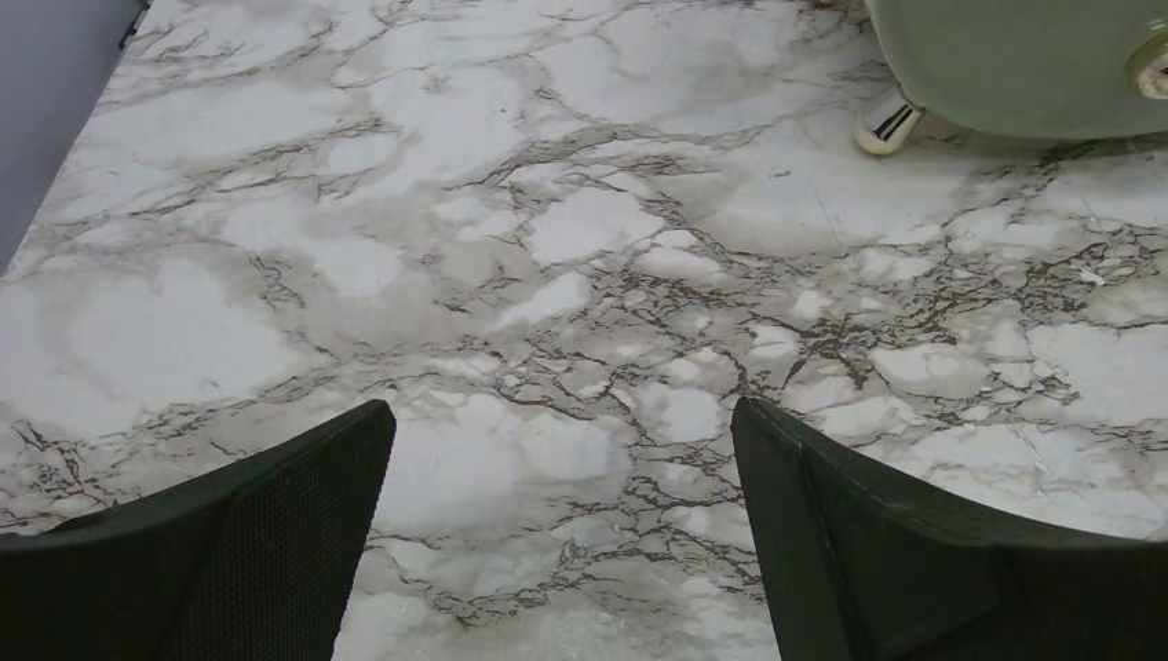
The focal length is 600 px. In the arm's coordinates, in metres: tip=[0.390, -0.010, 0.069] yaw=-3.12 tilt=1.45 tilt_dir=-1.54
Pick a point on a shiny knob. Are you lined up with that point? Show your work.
Shiny knob: pixel (1141, 75)
Going straight down, the gripper lands at: (579, 492)
Gap right in the picture ~ 0.206 m
Gap up in the picture ~ 0.127 m
Picture right, in the arm's axes = (cos(yaw), sin(yaw)) = (cos(-3.12), sin(-3.12)) = (-1.000, -0.022)
Picture up, in the arm's axes = (-sin(yaw), cos(yaw)) = (0.022, -1.000)
Move = gap right * picture right + gap up * picture up = 0.206 * (-1.000, -0.022) + 0.127 * (0.022, -1.000) = (-0.203, -0.132) m
Target = tip + move = (0.390, -0.010) + (-0.203, -0.132) = (0.187, -0.142) m
Length of the move = sqrt((-0.203)**2 + (-0.132)**2) = 0.242 m
Lined up (within 0.02 m)? 0.242 >= 0.02, so no
